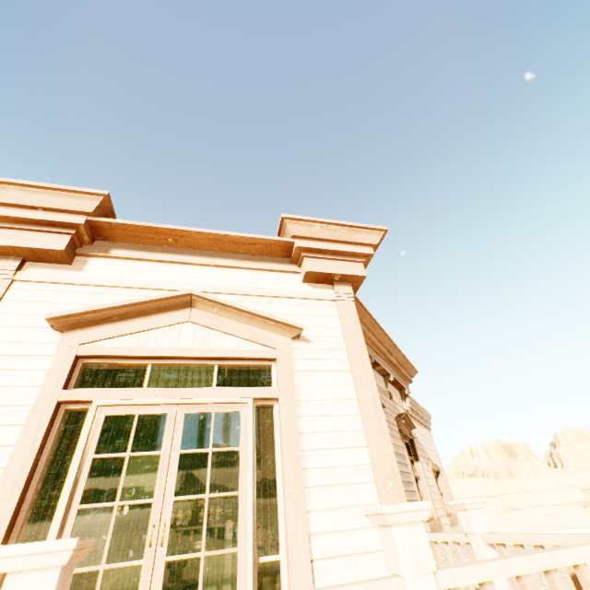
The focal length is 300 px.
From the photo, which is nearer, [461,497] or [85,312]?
[85,312]

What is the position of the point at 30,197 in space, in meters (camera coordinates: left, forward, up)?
(3.11, 3.47, 1.14)

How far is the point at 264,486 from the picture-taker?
39.2 ft

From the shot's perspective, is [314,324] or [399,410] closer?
[314,324]

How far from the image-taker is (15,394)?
8.75ft

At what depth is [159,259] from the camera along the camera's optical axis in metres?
3.91

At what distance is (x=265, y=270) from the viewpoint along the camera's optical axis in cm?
425

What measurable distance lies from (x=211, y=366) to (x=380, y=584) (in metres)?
2.77

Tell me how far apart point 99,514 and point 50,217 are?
6041mm

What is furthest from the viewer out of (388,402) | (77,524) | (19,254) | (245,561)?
(77,524)

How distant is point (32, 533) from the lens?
8.71 metres

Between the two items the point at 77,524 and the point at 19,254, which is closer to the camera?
the point at 19,254

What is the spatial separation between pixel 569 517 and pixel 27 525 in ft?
299

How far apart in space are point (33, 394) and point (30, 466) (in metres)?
0.64

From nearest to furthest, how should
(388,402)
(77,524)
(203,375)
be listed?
(203,375)
(388,402)
(77,524)

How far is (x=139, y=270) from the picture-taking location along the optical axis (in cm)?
379

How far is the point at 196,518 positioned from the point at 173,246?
1130 cm

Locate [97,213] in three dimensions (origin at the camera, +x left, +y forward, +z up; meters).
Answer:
(2.47, 3.68, 1.02)

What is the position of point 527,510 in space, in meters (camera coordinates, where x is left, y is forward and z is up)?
(-55.48, 70.31, -51.31)

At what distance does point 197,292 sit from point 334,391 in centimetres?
196

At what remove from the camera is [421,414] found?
9.54m

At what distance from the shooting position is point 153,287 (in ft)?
12.0

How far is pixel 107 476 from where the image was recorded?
6391 millimetres
